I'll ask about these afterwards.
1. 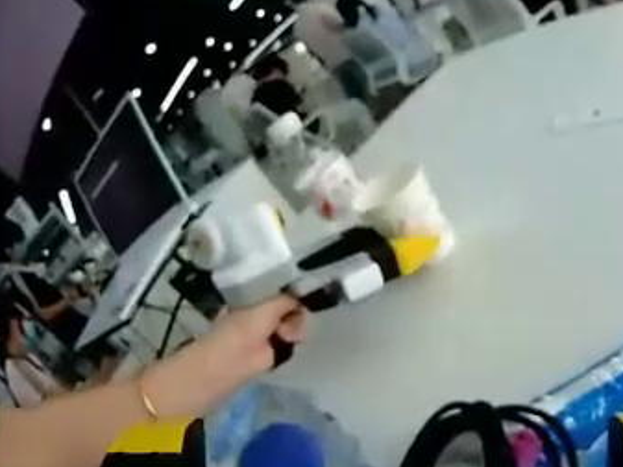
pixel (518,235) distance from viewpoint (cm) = 28.6
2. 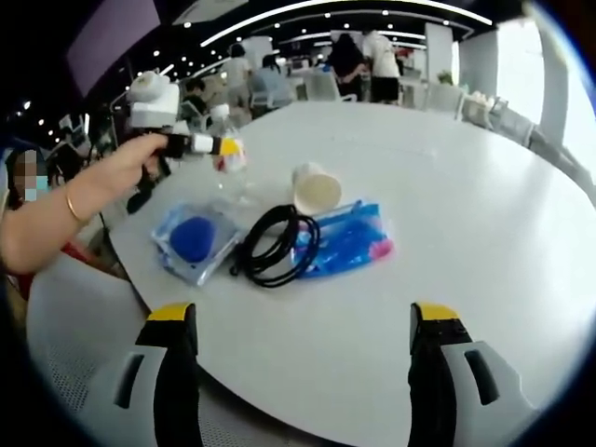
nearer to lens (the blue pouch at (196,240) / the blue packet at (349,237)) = blue packet
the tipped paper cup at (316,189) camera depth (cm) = 28.3
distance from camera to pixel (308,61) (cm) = 260.2
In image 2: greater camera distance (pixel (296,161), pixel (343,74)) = pixel (343,74)
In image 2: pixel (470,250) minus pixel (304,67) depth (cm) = -243.3
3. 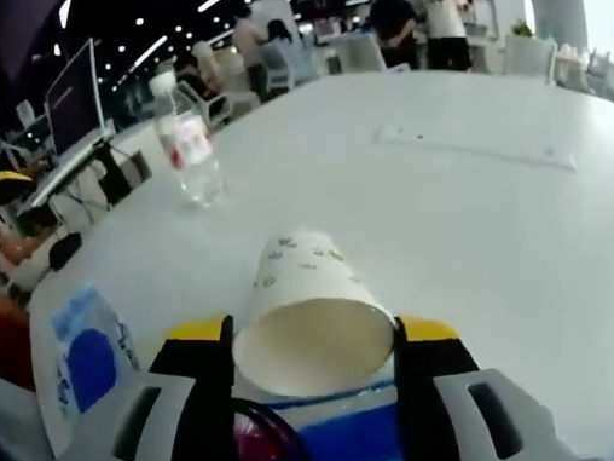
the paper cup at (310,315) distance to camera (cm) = 8.9
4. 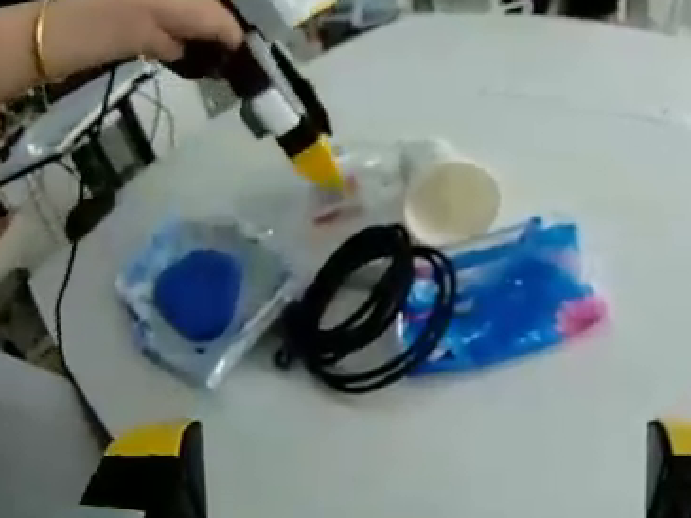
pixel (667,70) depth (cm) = 46.0
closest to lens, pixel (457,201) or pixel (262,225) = pixel (457,201)
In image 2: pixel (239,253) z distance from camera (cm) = 25.0
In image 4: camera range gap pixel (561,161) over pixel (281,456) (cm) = 12.8
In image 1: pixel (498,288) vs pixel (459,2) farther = pixel (459,2)
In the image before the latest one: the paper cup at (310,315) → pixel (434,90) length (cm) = 61.2
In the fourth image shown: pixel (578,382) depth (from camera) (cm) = 18.8
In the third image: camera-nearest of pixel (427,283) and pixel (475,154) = pixel (427,283)
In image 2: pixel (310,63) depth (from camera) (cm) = 266.0
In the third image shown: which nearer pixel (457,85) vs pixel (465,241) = pixel (465,241)
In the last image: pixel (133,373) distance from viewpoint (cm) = 28.2
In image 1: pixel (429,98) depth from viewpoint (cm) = 78.4
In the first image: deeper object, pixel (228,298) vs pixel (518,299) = pixel (228,298)
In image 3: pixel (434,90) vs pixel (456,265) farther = pixel (434,90)
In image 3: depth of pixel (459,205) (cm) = 20.1
